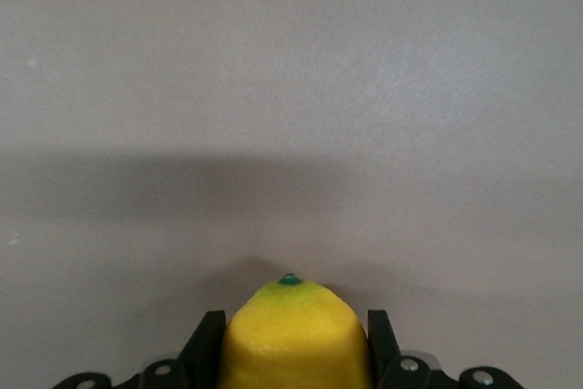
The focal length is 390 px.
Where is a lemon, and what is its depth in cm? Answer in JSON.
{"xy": [295, 371], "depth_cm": 12.4}
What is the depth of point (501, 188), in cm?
19.4
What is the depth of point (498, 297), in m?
0.201
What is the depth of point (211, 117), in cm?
18.4
